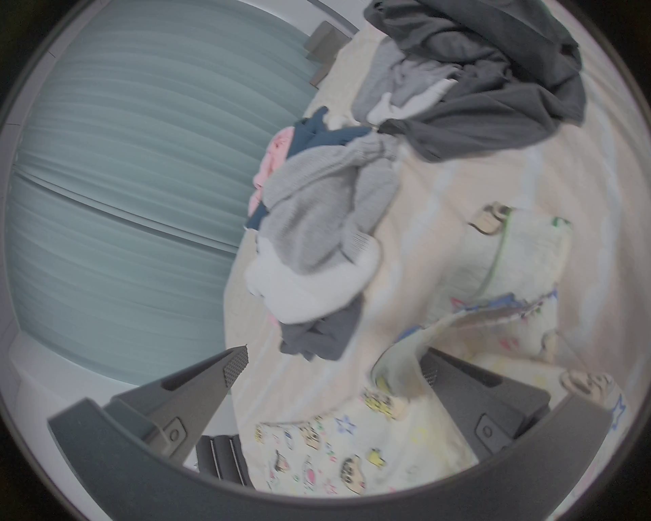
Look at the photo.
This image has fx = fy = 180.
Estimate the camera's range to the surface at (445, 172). I'd say 5.5 inches.
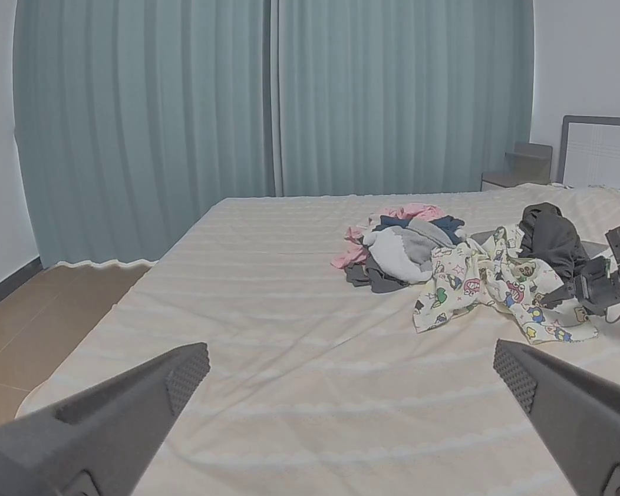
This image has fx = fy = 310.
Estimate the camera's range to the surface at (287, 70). I'd say 55.9 inches.
